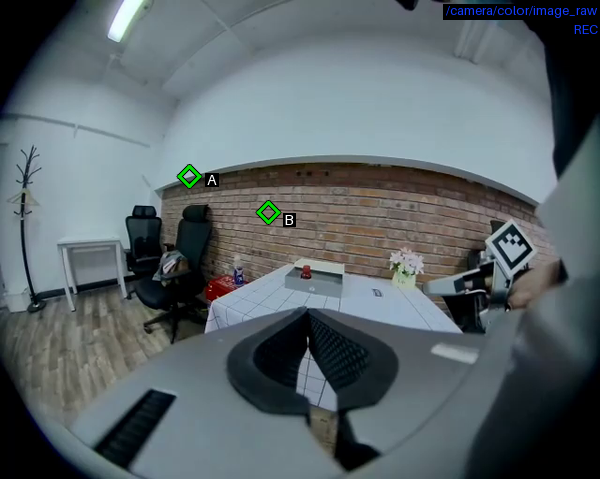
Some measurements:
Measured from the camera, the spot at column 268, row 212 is 100cm away.
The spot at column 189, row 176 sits 114cm from the camera.
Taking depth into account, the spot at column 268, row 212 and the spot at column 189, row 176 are 102cm apart.
